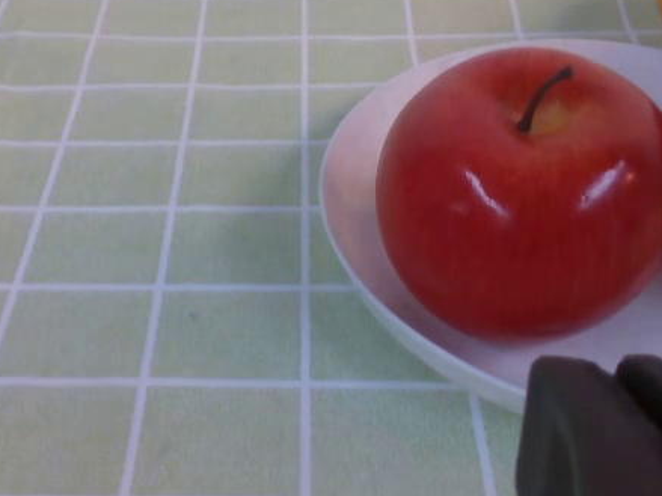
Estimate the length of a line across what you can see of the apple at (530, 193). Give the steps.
Physical size ≈ 8.1 cm
Opposite edges: (530, 47), (530, 341)
Size in pixels = 341 - 47 = 294 px
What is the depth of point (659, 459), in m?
0.09
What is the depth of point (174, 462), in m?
0.25
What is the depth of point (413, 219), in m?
0.24
